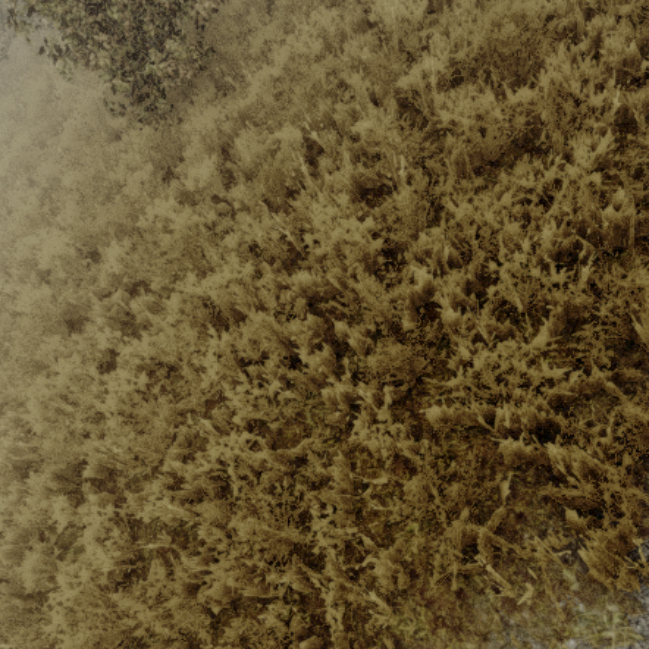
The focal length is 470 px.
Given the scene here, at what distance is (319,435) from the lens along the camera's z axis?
3952 mm

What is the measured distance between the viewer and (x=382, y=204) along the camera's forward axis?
14.9 feet

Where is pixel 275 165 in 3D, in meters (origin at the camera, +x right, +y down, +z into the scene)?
(-0.55, -1.64, 5.09)

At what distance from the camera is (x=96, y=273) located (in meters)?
6.42

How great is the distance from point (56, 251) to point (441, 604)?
20.5 feet

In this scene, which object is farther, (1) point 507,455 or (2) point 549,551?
(1) point 507,455

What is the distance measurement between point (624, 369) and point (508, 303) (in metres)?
0.93

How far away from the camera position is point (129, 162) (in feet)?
22.4

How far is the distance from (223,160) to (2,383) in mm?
4299

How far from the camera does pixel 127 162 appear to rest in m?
6.85

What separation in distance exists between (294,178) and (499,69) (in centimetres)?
219

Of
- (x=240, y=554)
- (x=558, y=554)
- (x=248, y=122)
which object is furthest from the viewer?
(x=248, y=122)

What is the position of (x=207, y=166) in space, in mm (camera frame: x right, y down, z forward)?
(-1541, -2004, 6153)

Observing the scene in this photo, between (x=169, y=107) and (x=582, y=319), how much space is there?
21.8ft

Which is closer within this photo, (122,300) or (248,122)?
(122,300)

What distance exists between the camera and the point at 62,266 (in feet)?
21.6

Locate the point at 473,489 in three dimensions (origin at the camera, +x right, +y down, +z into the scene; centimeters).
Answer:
(91, 104, 297)

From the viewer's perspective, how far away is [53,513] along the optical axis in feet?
14.8

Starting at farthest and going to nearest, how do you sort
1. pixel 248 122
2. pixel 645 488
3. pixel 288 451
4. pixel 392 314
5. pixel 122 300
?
pixel 248 122, pixel 122 300, pixel 392 314, pixel 288 451, pixel 645 488

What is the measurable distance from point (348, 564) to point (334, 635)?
0.52m

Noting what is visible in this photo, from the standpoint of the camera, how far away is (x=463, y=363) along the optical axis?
3.75 m

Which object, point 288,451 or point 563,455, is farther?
point 288,451

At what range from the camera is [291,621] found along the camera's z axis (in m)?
3.07
